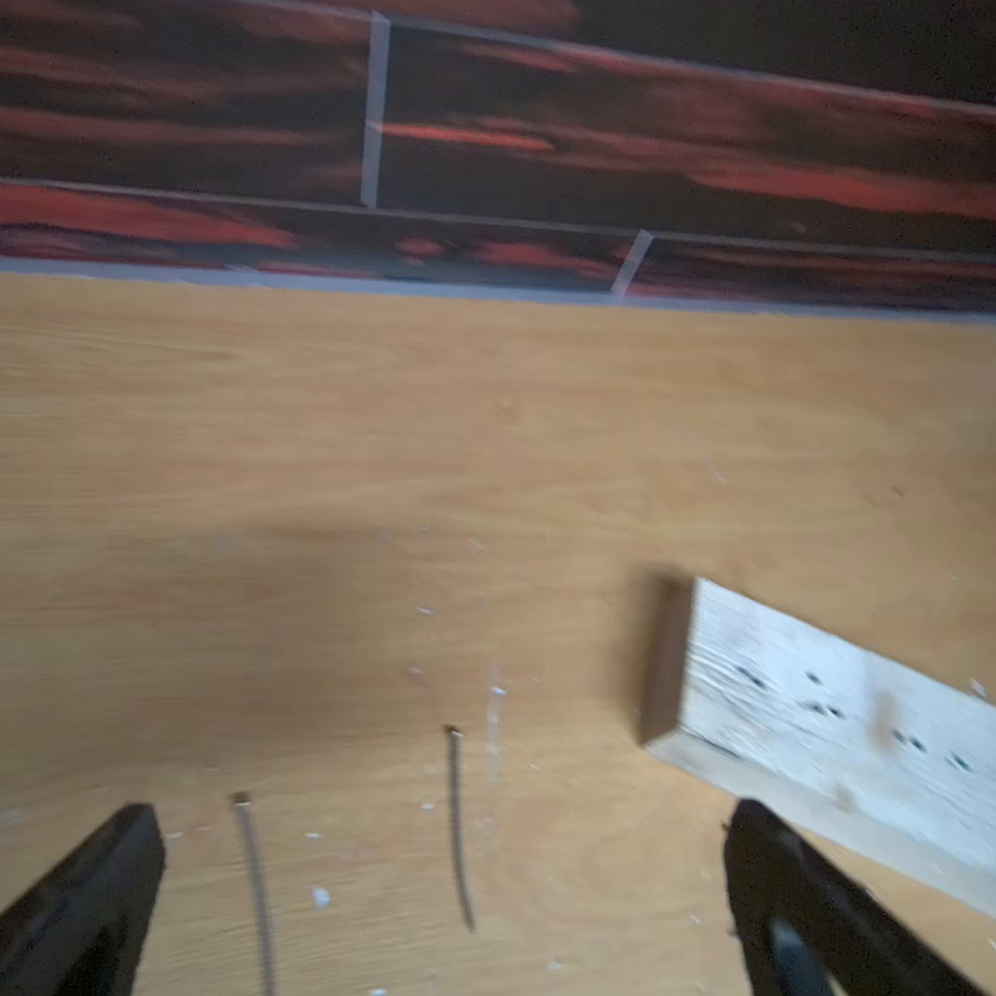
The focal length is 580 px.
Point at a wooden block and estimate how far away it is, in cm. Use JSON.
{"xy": [875, 755], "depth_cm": 25.8}
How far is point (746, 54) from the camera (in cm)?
35.5
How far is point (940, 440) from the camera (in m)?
0.444
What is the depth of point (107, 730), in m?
0.248
